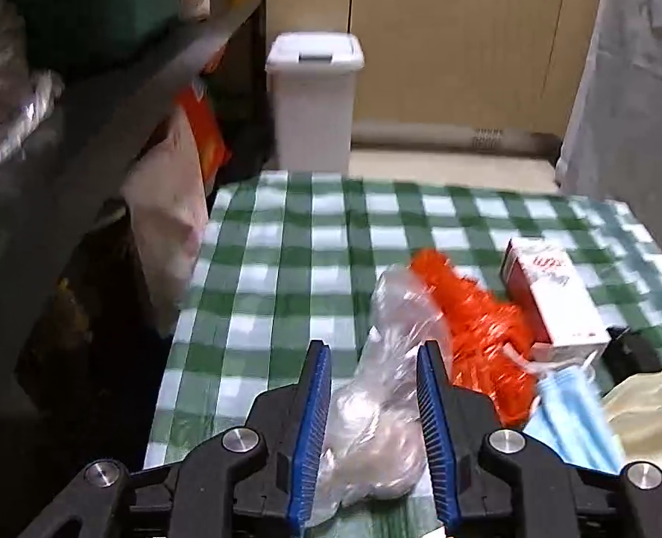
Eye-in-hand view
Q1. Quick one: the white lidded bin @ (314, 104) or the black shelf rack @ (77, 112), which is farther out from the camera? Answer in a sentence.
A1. As for the black shelf rack @ (77, 112) and the white lidded bin @ (314, 104), the farther away is the white lidded bin.

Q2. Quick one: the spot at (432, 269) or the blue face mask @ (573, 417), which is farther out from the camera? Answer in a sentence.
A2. As for the blue face mask @ (573, 417) and the spot at (432, 269), the farther away is the spot at (432, 269).

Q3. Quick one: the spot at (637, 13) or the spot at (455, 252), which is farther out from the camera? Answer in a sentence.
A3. As for the spot at (455, 252) and the spot at (637, 13), the farther away is the spot at (637, 13).

